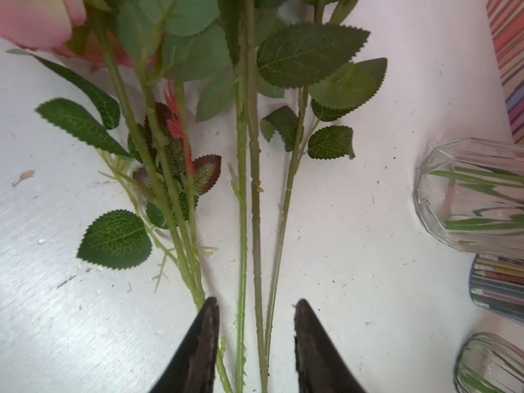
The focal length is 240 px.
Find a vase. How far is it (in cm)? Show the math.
Pixel: (511, 200)
Edges: (504, 255), (520, 145)
Size in the image = sqrt((520 - 504)**2 + (255 - 145)**2) = 111 px
Real size ~ 9.6 cm
Depth = focal length * real size / size in the image = 240 * 9.6 / 111 = 20.8 cm
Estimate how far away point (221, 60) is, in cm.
11.9
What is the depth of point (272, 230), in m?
0.19
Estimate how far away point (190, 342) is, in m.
0.07
